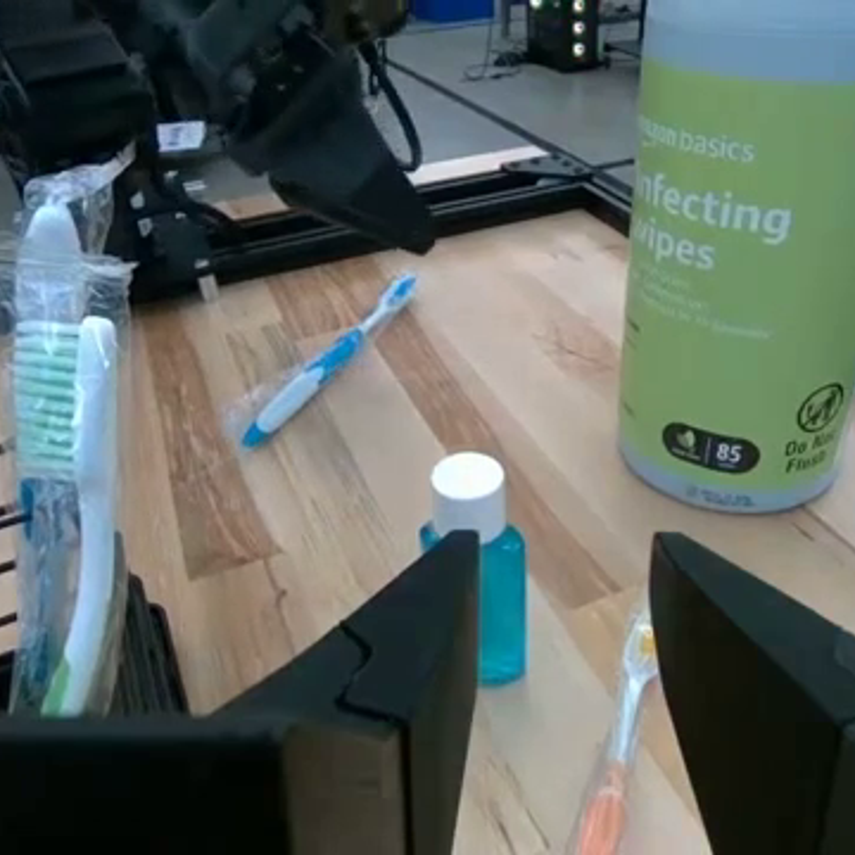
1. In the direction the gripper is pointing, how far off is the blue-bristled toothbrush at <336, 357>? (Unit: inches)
13.7
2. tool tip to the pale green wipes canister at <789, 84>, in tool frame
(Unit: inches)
right 3.3, up 2.9, forward 6.6
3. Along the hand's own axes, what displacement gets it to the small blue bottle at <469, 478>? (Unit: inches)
left 0.7, down 1.6, forward 4.7
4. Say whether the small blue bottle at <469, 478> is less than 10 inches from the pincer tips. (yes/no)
yes
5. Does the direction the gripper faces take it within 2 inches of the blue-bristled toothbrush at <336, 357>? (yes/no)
no
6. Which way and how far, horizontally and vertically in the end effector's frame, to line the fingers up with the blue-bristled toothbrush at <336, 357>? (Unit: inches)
left 4.1, down 2.5
